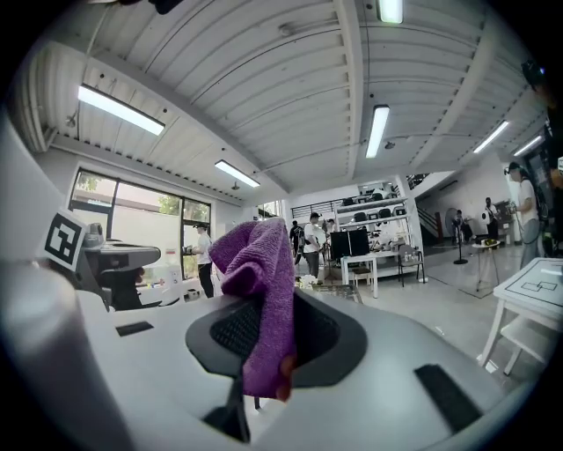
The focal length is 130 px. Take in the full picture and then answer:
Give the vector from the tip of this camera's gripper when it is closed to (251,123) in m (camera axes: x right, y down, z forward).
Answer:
(-0.466, -1.582, 1.642)

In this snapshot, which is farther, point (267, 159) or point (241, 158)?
point (267, 159)

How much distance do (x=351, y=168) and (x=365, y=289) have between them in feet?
9.319

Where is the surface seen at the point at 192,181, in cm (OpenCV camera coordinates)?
(-239.9, -112.6, 308.9)

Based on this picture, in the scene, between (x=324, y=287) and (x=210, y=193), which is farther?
(x=210, y=193)

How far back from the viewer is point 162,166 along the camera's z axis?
7.316 ft

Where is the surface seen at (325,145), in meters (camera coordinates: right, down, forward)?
(0.862, -1.546, 2.382)

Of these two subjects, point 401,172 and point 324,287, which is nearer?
point 324,287

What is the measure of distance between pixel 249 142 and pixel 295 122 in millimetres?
871

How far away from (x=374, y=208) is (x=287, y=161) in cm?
265.0

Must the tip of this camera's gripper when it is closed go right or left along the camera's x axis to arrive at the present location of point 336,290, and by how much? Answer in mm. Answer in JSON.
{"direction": "right", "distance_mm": 521}

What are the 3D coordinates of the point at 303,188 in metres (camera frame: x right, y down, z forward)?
(0.696, -1.107, 4.103)

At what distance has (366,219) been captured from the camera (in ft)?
9.832

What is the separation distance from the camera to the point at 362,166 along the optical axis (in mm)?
3160

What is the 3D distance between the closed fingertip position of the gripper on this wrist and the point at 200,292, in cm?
368.2

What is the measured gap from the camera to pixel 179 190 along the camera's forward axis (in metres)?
2.883

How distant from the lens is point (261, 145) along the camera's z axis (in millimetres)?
2276

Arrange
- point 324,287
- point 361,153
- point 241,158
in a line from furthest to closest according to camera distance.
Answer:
1. point 361,153
2. point 241,158
3. point 324,287

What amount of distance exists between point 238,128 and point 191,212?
2.818 m

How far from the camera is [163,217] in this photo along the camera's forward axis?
2.740 metres

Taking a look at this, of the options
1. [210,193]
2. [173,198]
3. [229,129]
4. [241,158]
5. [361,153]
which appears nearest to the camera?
[229,129]

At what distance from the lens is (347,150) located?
8.175 feet

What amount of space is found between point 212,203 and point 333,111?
394.4 centimetres

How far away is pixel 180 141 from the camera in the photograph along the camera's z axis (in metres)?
1.752

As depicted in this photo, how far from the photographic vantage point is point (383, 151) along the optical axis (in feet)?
8.057

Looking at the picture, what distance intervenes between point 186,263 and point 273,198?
329.1 centimetres

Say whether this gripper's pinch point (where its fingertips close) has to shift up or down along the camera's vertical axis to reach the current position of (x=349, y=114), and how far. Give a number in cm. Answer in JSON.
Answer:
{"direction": "up", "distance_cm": 174.2}
